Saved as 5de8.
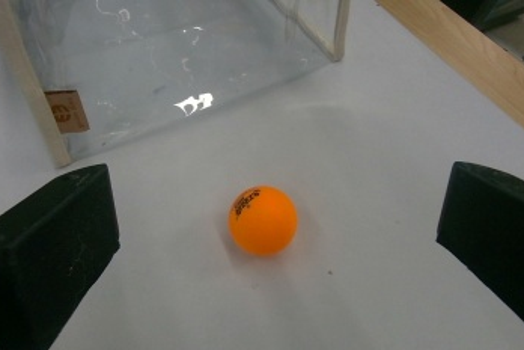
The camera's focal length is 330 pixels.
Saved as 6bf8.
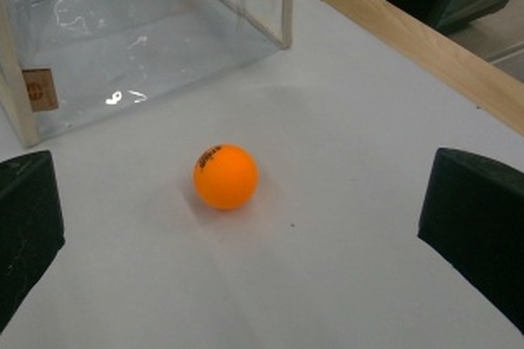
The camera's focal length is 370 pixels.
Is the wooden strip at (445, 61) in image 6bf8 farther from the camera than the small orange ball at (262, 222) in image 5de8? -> yes
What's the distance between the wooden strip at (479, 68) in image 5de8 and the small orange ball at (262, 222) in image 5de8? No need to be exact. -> 295 millimetres
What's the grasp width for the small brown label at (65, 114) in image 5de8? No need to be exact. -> 19 millimetres
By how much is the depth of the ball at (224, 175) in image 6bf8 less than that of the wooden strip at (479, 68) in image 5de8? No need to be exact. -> 109 millimetres
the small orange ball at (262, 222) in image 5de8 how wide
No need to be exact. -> 39 millimetres
